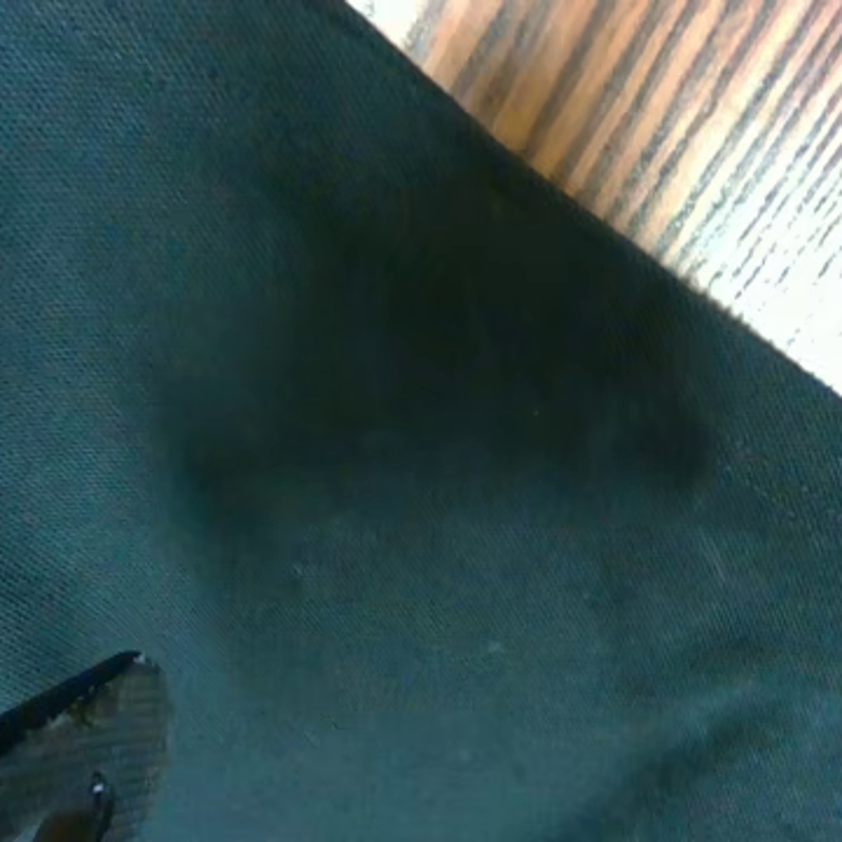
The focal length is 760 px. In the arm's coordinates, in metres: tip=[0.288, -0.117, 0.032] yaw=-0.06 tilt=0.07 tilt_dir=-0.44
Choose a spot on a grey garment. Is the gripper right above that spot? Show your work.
Grey garment: pixel (258, 408)
Where the gripper would land: (504, 519)
Gap right in the picture ≈ -0.039 m
Gap up in the picture ≈ 0.022 m
Picture right, in the arm's axes = (cos(yaw), sin(yaw)) = (cos(-0.06), sin(-0.06)) = (0.998, -0.060)
Picture up, in the arm's axes = (-sin(yaw), cos(yaw)) = (0.060, 0.998)
Move = gap right × picture right + gap up × picture up = -0.039 × (0.998, -0.060) + 0.022 × (0.060, 0.998) = (-0.038, 0.024) m
Goal = tip + move = (0.288, -0.117) + (-0.038, 0.024) = (0.250, -0.093) m
Distance to move = √((-0.038)² + 0.024²) = 0.045 m
Lined up (within 0.02 m)? 0.045 ≥ 0.02, so no
